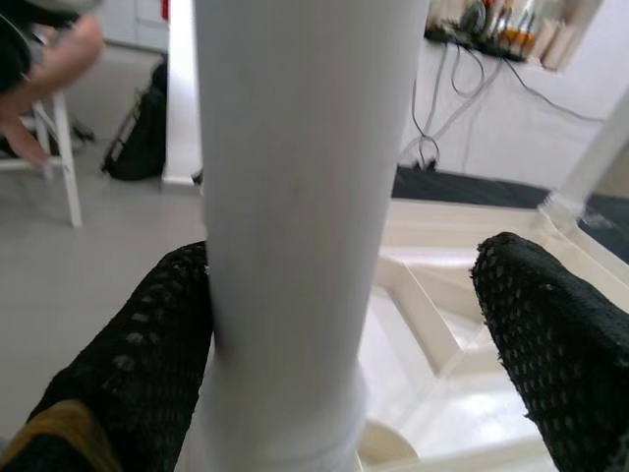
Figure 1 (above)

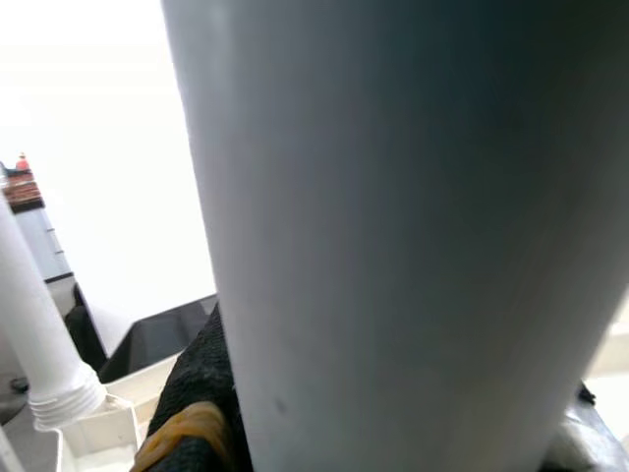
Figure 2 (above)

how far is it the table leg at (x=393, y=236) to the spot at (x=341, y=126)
I'd say 1.4 centimetres.
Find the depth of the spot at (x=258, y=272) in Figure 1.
About 6.8 centimetres.
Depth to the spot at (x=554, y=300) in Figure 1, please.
Roughly 6.8 centimetres from the viewpoint.
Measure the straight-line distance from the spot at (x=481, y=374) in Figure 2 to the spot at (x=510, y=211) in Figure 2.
Roughly 2.4 centimetres.
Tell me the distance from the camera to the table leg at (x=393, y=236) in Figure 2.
That's 4.8 centimetres.
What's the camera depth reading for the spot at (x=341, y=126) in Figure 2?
It's about 4.4 centimetres away.
